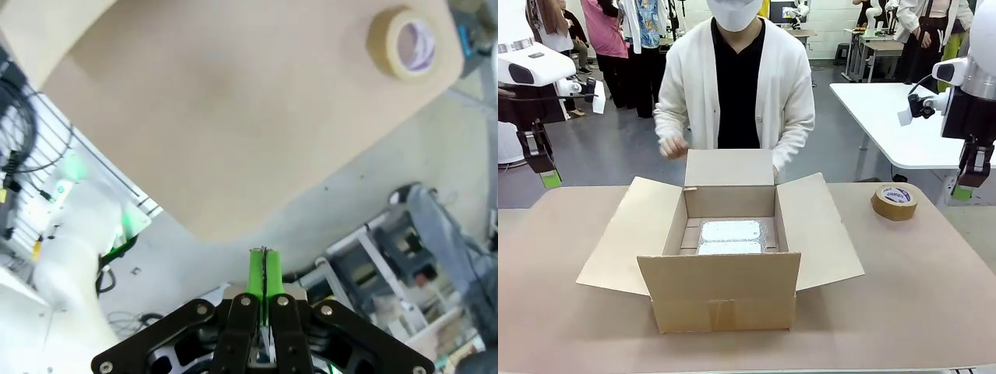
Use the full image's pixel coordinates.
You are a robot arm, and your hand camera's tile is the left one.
- Say the depth of the tape roll seen at (410, 43). Report lengths in millimeters.
- 335 millimetres
- the spot at (71, 322) further than 440 millimetres from cam
Write 1 for yes and 0 for no.
- 0
- Order the spot at (325, 218) and the spot at (185, 214) by distance to the camera: which is closest?
- The spot at (185, 214)
- From this vantage point, how far off is the spot at (303, 156) in millimeters?
- 430 millimetres
